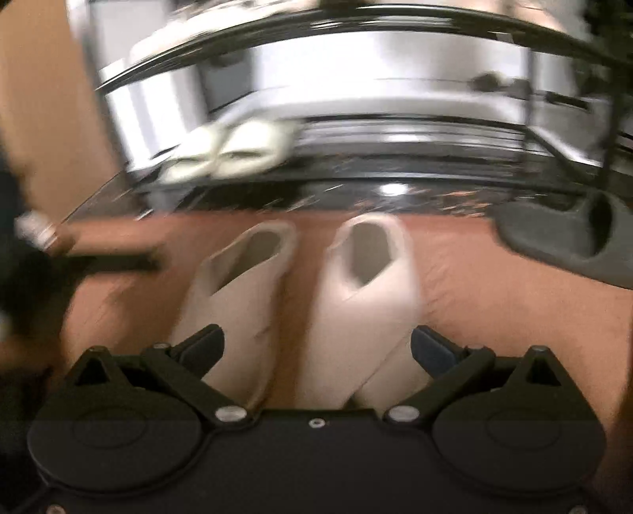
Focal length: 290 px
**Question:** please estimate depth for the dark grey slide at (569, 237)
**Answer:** The dark grey slide at (569, 237) sits about 26 cm away.

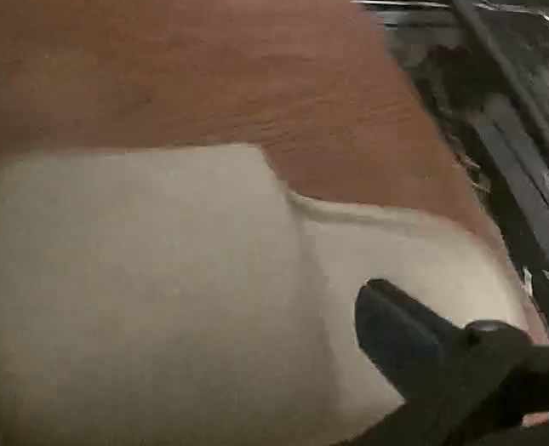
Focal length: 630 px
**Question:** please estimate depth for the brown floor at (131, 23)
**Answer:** The brown floor at (131, 23) sits about 25 cm away.

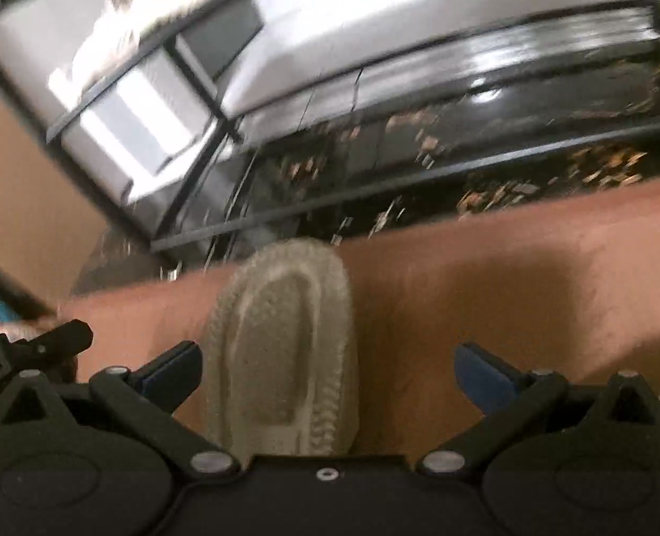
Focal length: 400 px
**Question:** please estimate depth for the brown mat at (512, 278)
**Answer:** The brown mat at (512, 278) sits about 27 cm away.

